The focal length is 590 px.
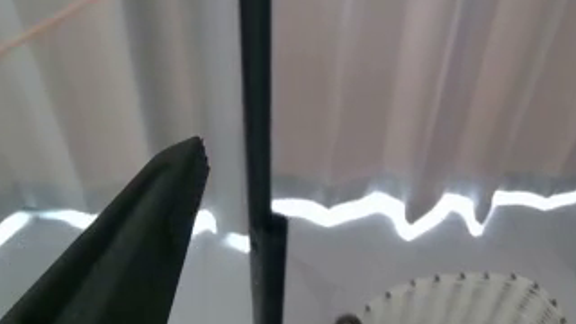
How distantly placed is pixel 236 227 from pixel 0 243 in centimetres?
51.2

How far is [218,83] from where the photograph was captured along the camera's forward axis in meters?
1.152

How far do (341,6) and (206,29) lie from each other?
24.3 centimetres

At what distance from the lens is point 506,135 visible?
1.241 metres

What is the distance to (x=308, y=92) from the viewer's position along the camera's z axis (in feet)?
3.798

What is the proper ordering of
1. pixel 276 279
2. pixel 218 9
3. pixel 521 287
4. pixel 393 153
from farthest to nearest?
pixel 393 153 > pixel 218 9 > pixel 521 287 > pixel 276 279

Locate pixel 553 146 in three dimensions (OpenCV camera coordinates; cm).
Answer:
(61.7, -3.7, 127.4)

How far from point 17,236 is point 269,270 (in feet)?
3.308

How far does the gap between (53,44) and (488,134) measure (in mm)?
876

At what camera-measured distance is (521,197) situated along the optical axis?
1.412 meters

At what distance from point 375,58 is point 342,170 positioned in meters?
0.313

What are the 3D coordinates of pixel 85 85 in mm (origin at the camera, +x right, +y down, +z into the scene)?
(-379, -146, 1180)

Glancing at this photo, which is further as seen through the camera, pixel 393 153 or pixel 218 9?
pixel 393 153

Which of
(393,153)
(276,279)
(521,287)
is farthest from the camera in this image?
(393,153)

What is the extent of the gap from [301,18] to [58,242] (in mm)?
783

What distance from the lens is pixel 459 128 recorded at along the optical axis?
1.219 metres

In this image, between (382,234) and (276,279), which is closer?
(276,279)

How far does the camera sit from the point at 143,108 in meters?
1.212

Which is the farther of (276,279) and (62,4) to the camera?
(62,4)

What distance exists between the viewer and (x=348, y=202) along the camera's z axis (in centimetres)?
139.4

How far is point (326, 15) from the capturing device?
103.0 centimetres

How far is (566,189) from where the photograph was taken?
4.574 feet

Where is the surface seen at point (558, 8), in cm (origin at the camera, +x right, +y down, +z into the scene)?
(49.8, -28.6, 100.8)
